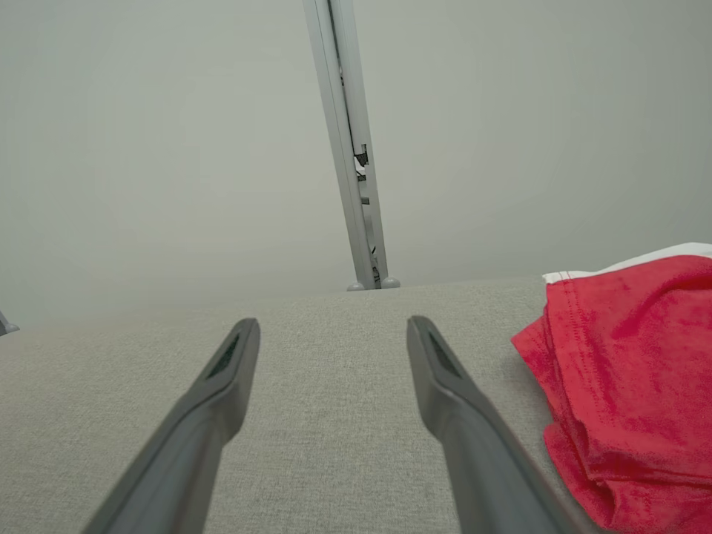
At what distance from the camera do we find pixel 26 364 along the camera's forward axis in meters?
0.41

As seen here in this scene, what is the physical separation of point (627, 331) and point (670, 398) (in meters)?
0.05

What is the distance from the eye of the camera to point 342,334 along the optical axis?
38.1 cm

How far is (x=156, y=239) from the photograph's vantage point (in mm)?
776

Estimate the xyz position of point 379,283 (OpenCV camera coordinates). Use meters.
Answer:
(0.049, 0.037, 0.785)

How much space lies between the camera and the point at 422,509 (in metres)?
0.19

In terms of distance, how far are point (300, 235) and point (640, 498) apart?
2.176ft

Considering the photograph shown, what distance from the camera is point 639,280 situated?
255 mm

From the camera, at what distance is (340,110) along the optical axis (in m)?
0.68

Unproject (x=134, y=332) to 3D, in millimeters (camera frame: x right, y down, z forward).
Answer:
(-289, 85, 450)

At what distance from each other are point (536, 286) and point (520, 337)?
0.14m

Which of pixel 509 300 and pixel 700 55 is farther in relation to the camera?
pixel 700 55

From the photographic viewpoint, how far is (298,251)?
767 millimetres

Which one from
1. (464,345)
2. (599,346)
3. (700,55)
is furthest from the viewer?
(700,55)

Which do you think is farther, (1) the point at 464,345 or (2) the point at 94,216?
(2) the point at 94,216

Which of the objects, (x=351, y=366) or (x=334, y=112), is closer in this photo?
(x=351, y=366)

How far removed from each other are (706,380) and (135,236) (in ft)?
2.94

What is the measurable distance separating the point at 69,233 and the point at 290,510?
85.0 centimetres

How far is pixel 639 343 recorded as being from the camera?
8.80 inches

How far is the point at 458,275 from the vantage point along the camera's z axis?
29.64 inches

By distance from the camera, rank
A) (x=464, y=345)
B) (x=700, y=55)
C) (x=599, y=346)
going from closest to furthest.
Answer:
(x=599, y=346) < (x=464, y=345) < (x=700, y=55)

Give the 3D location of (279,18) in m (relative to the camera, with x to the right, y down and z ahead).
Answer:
(-0.128, -0.412, 0.624)

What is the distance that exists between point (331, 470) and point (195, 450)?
18.8cm
